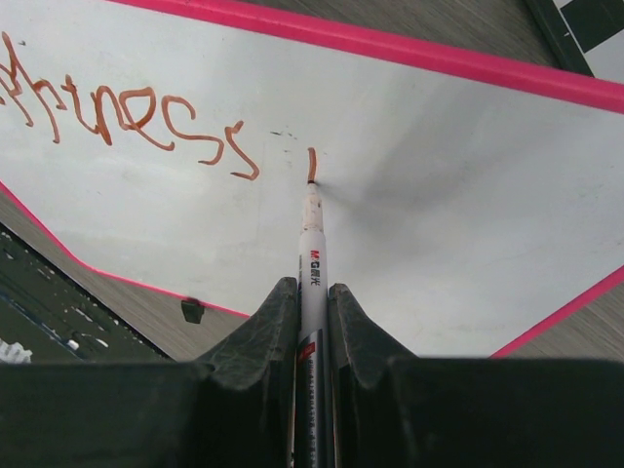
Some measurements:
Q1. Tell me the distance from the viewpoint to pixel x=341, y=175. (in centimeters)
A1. Roughly 17.4 cm.

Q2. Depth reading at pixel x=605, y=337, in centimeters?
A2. Roughly 34.0 cm.

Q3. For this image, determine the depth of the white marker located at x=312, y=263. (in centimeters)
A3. Roughly 14.1 cm.

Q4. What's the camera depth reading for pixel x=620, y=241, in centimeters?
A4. Roughly 16.5 cm.

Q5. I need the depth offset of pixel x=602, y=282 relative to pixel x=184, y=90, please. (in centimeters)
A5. Roughly 3.2 cm.

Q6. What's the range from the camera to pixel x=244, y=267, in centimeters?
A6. Roughly 27.2 cm.

